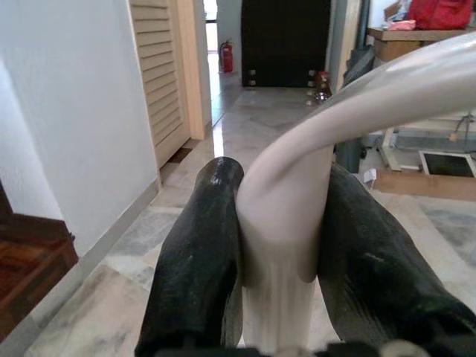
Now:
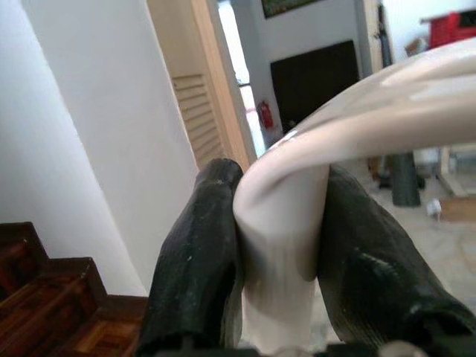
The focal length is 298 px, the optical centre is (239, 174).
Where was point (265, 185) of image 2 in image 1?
moved
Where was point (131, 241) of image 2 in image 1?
[48, 155]
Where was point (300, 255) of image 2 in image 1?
on the gripper
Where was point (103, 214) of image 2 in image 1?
[12, 115]
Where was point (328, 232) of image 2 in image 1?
on the gripper
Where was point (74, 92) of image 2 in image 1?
out of view
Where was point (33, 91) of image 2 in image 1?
out of view
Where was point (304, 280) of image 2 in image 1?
on the gripper
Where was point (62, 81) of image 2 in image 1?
out of view
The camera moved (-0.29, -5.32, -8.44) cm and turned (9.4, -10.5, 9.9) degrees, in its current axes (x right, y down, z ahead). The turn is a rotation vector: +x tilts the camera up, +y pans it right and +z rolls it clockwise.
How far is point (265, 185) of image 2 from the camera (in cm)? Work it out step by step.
In image 1: it moved, so can't triangulate
Estimated depth ≈ 5.8 cm
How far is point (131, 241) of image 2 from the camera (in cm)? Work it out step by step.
In image 1: (48, 155)
Lens distortion: small
With the camera's turn undone = (48, 155) rotated by (-9.4, 10.5, -9.9) degrees = (120, 229)
Shift in y = 229 − 241 = -12 px
Pixels from centre = 229 − 174 = 55 px
Depth = (focal length × move down − pixels from centre × move ahead) ÷ shift = (298 × (-5.32) − 55 × (-8.44)) ÷ (-12) = (-1585.36 − (-464.2)) ÷ (-12) = -1121.16 ÷ (-12) = 93.4 cm
